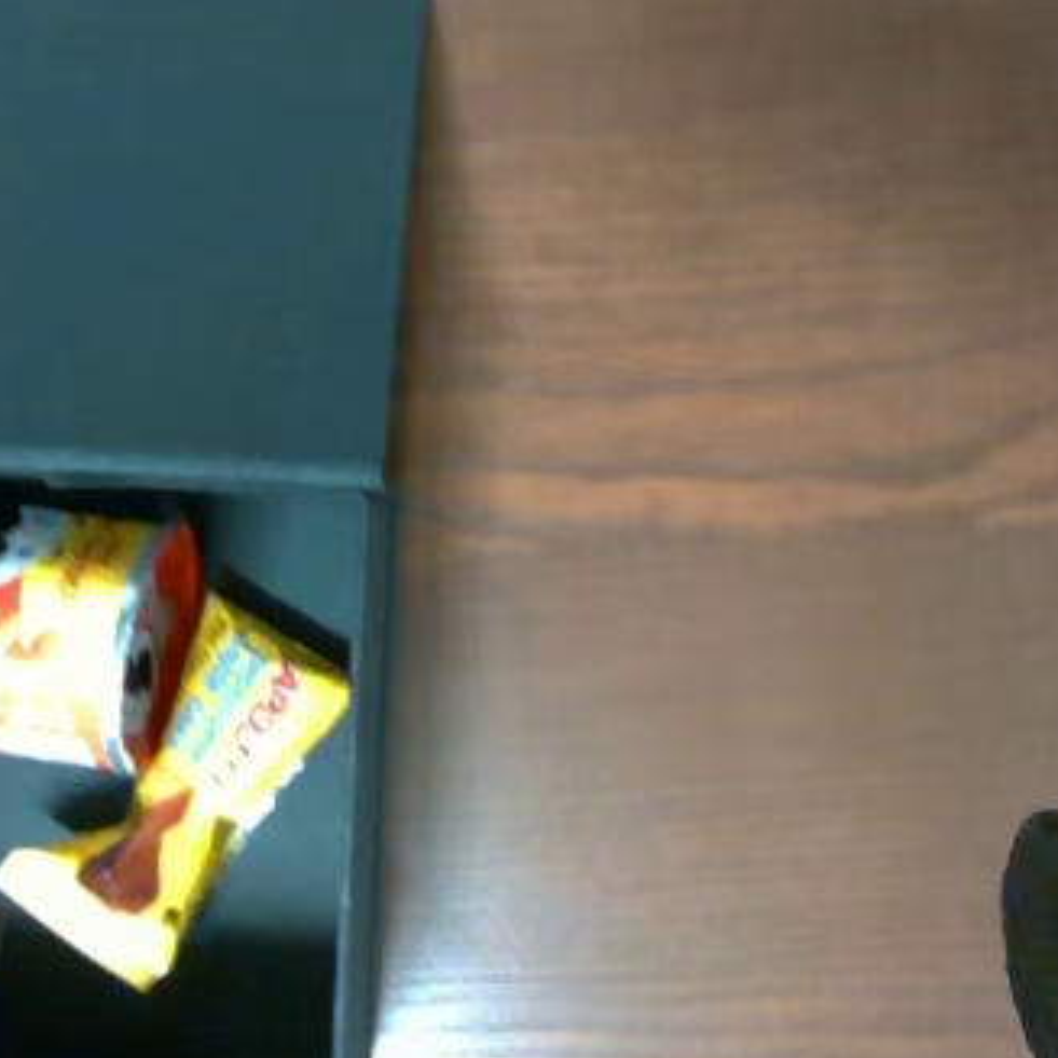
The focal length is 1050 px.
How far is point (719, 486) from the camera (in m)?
0.331
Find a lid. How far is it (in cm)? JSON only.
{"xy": [17, 247], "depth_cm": 27.3}
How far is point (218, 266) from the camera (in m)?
0.273
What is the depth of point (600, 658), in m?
0.331
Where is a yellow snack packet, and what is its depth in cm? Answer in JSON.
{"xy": [111, 888], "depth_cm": 29.8}
